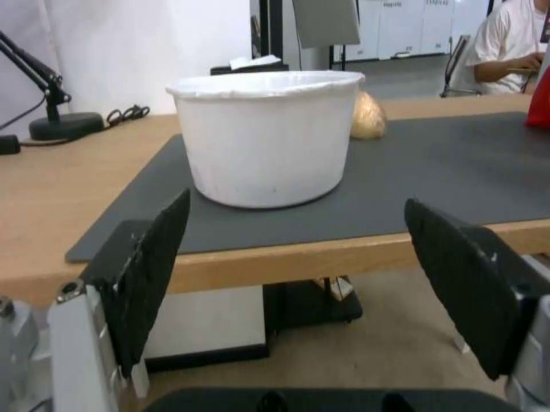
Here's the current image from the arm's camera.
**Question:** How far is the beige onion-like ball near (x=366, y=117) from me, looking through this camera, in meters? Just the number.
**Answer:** 0.484

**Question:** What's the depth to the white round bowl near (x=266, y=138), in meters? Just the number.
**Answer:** 0.256

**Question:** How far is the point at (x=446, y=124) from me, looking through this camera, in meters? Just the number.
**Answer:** 0.579

